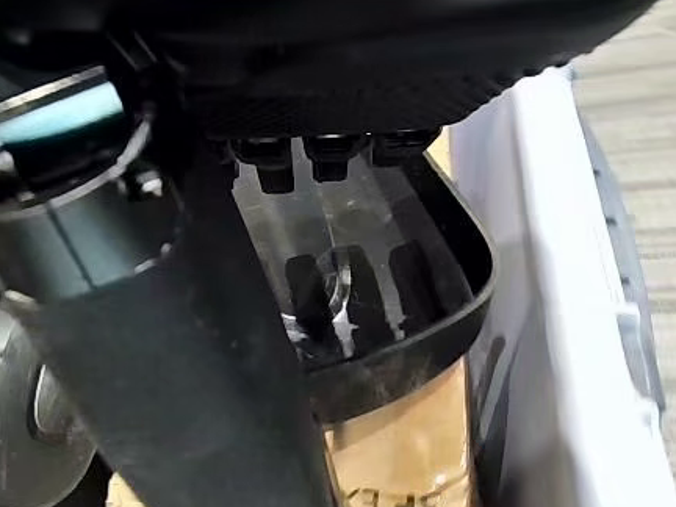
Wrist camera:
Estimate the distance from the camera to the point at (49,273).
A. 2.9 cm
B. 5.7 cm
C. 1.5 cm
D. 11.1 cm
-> B
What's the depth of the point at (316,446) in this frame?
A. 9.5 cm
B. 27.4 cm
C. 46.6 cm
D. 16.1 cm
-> A
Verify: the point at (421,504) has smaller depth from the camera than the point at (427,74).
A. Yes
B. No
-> B
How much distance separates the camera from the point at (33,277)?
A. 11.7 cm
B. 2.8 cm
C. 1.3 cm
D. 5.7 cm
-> D
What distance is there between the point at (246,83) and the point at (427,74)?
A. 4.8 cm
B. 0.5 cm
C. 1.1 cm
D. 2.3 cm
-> D
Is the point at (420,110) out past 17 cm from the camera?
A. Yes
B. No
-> B
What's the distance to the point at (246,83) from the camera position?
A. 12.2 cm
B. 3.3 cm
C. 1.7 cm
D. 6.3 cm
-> D
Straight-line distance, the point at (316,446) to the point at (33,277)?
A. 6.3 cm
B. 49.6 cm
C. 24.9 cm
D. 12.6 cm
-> A
